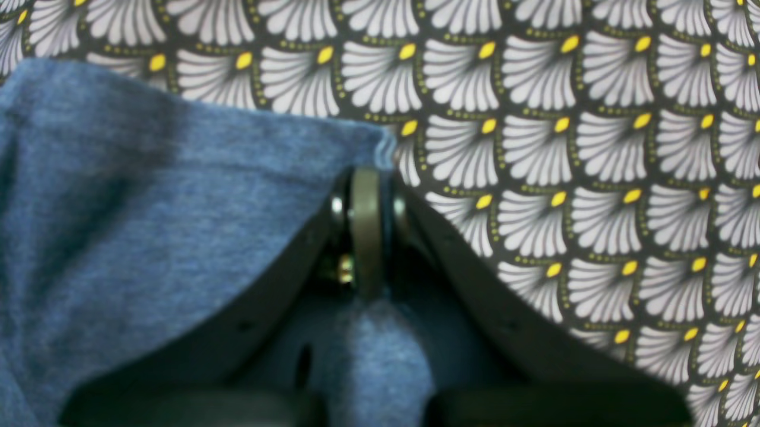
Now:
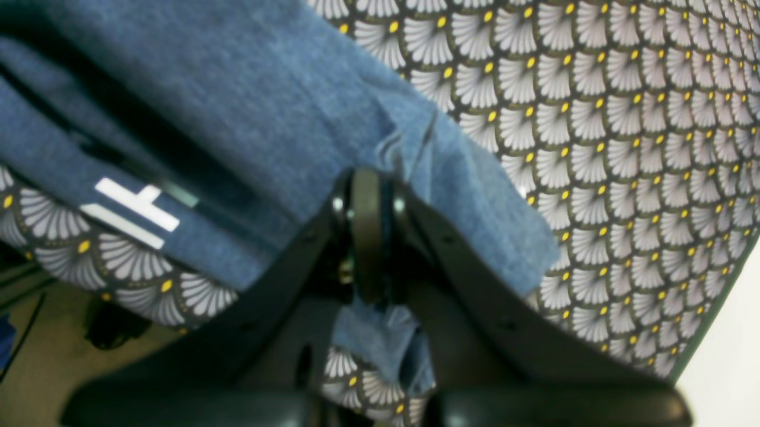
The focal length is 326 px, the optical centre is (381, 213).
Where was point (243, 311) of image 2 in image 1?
on the gripper
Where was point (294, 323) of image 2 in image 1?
on the gripper
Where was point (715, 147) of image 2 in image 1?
out of view
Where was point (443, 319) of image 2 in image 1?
on the gripper
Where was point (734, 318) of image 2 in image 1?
out of view
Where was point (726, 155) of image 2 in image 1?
out of view
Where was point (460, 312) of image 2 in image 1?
on the gripper
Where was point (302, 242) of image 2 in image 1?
on the gripper
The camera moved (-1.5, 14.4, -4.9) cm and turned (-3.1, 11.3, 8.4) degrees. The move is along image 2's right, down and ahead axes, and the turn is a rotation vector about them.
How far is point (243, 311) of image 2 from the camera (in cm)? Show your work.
Match in image 1: it moves with the camera, so can't triangulate
Depth by eye ≈ 6.1 cm
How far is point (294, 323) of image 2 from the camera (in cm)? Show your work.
Match in image 1: it moves with the camera, so can't triangulate
Depth by eye ≈ 6.4 cm
